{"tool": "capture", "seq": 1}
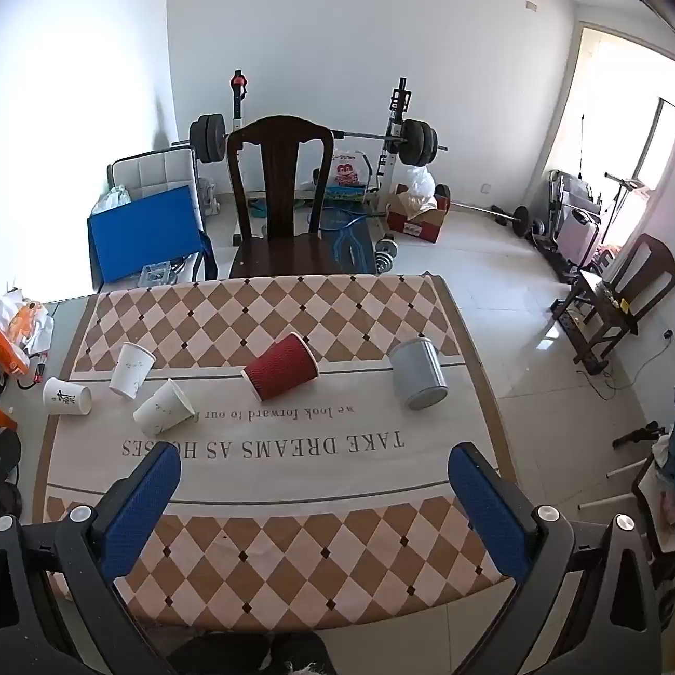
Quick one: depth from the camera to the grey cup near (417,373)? 50.5 cm or so.
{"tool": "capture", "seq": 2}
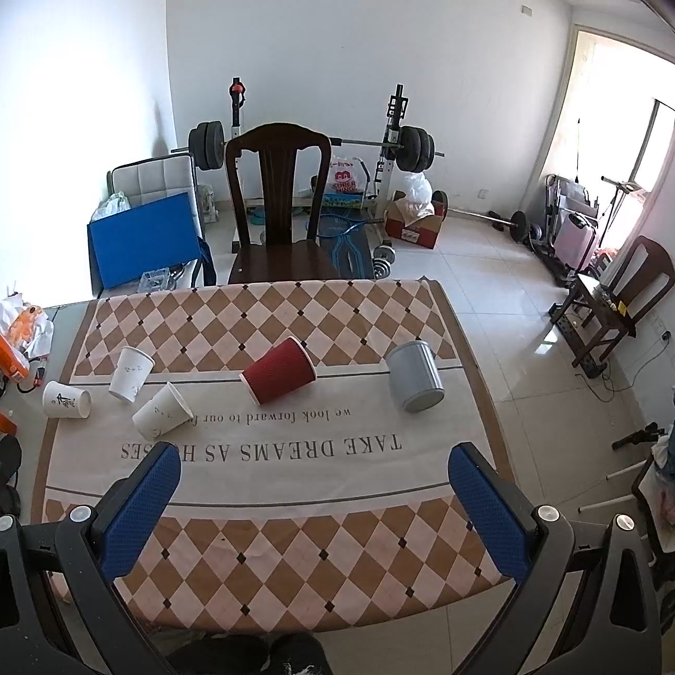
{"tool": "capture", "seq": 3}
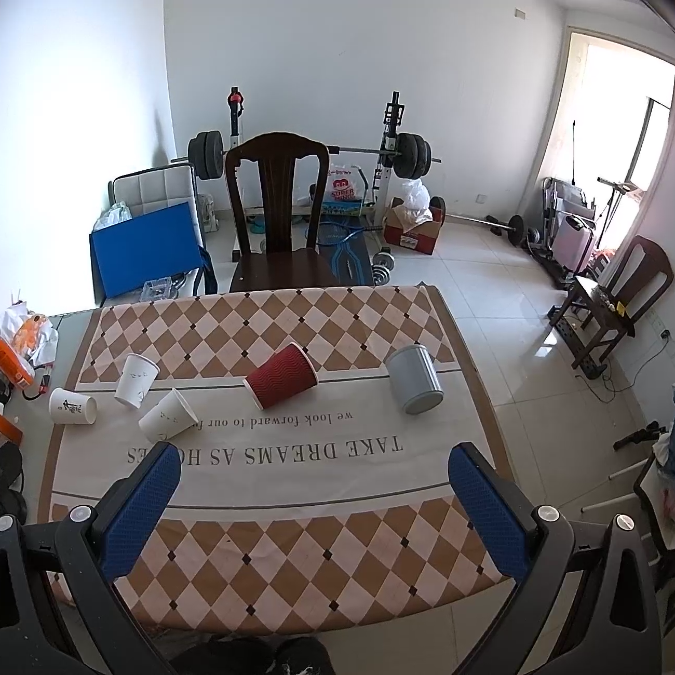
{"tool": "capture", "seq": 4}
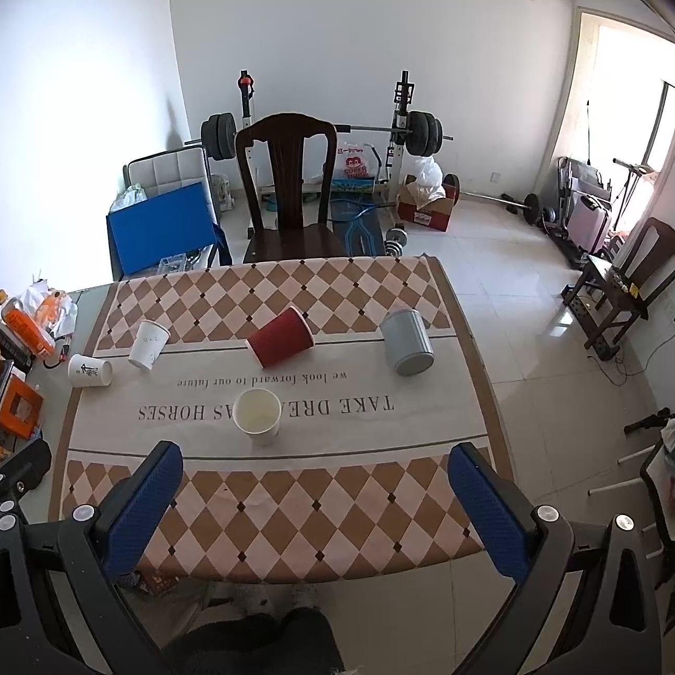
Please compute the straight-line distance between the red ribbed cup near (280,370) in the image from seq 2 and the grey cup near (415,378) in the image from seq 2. approx 21.9 cm
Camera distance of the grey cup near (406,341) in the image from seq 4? Roughly 55.1 cm.
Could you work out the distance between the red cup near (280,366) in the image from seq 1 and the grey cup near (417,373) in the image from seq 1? Around 22.2 cm.
